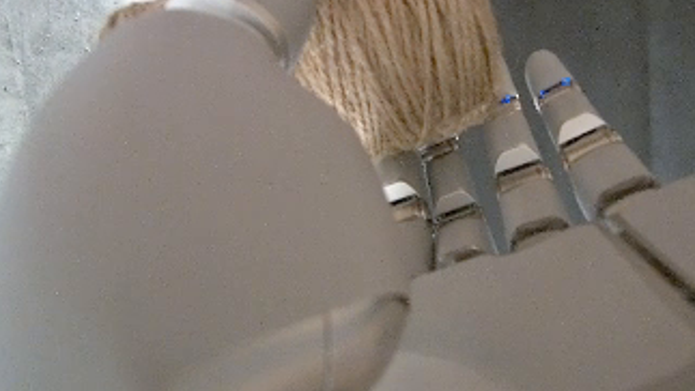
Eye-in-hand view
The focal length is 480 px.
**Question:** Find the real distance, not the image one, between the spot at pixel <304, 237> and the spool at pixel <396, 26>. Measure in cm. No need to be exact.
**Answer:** roughly 8 cm

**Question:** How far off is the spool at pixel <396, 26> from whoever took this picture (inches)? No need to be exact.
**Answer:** roughly 5 in

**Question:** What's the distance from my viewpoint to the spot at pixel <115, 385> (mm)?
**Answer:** roughly 47 mm

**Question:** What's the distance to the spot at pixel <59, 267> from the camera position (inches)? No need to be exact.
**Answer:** roughly 2 in

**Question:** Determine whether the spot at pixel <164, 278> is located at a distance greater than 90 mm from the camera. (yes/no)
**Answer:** no

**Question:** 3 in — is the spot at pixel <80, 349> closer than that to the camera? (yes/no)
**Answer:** yes

